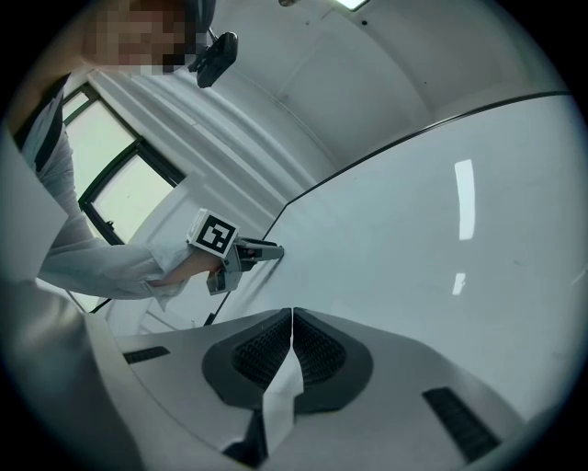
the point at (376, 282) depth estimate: 5 in.
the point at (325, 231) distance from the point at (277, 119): 71 in.
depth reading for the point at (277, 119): 54 in.
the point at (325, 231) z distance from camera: 10 in.
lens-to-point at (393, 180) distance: 8 in.
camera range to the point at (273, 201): 48 in.
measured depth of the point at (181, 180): 42 in.
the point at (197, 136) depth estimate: 36 in.
